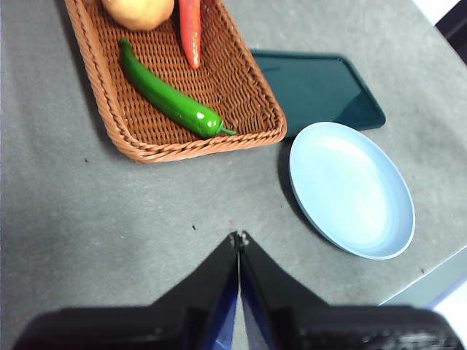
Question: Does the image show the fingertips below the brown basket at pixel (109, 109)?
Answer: Yes

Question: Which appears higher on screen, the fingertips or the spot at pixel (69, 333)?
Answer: The fingertips

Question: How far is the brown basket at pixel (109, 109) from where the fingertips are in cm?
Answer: 20.9 centimetres

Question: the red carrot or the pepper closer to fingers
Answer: The pepper

